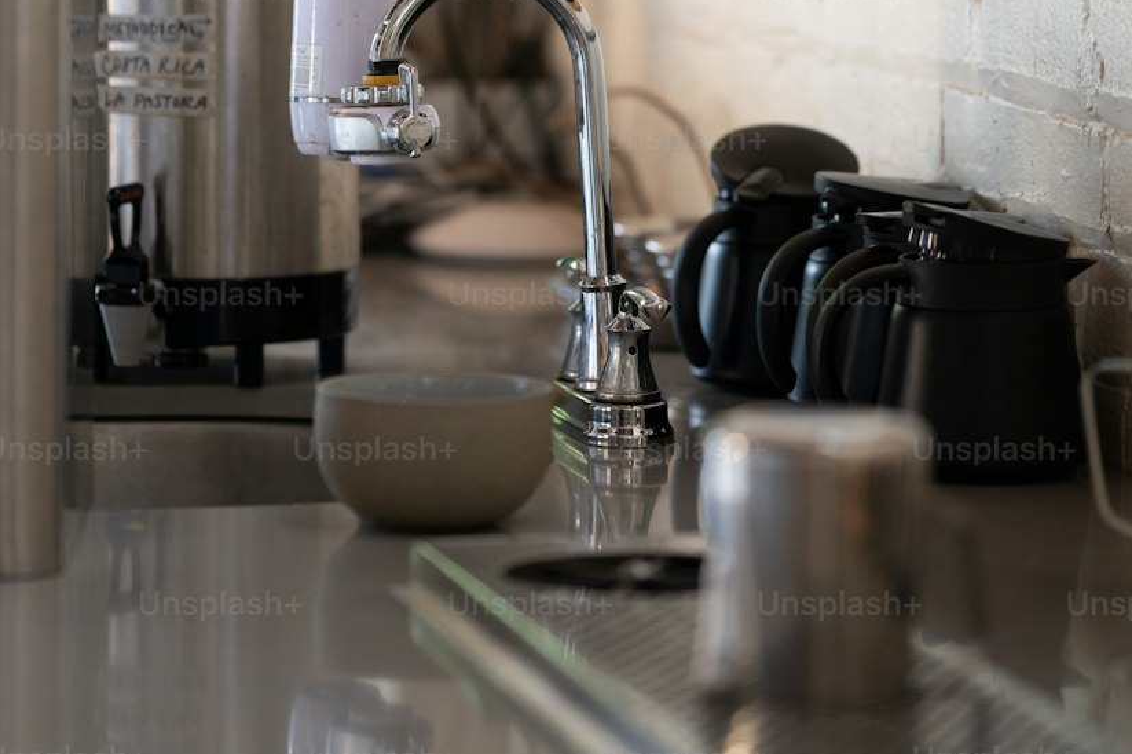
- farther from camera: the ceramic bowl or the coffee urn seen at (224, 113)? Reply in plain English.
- The coffee urn is further away.
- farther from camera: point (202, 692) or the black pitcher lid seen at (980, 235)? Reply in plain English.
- The black pitcher lid seen at (980, 235) is farther.
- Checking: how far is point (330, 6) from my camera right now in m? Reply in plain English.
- It's roughly 2.56 m from the lens.
